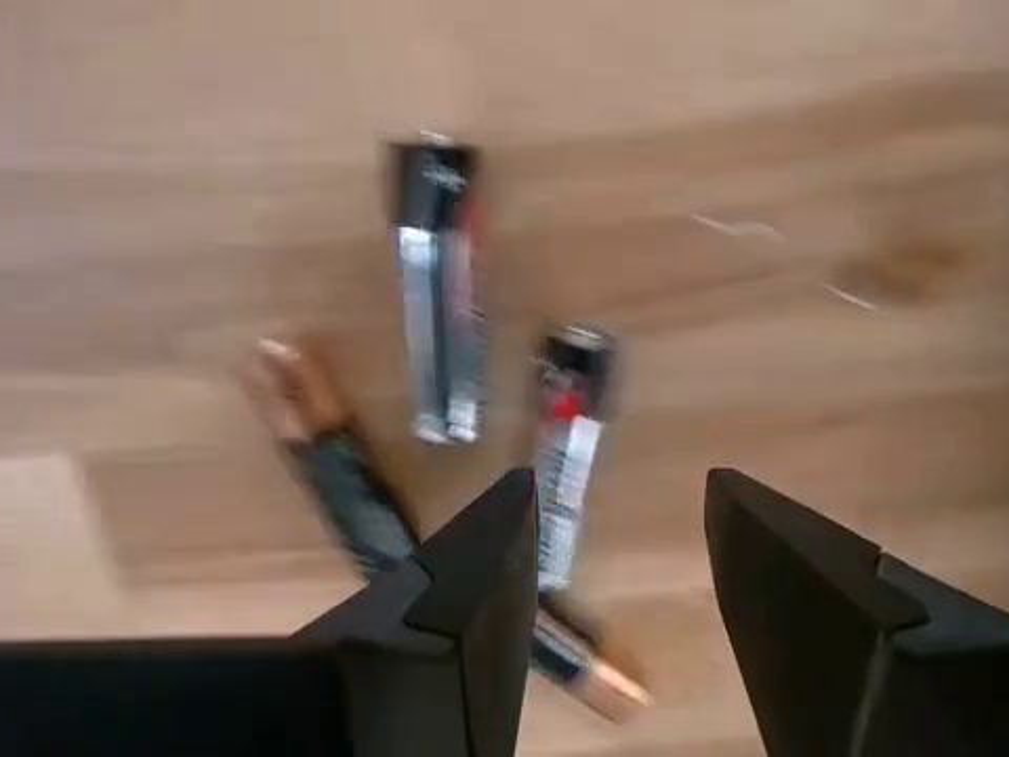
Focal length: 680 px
Looking at this photo, what's the depth of the silvery battery located at (436, 165) in mm?
=> Roughly 115 millimeters.
What's the minimum gripper opening that fits around the silvery battery located at (436, 165) in mm?
=> Roughly 13 millimeters.
The silvery battery located at (436, 165) length in mm?
=> Roughly 55 millimeters.
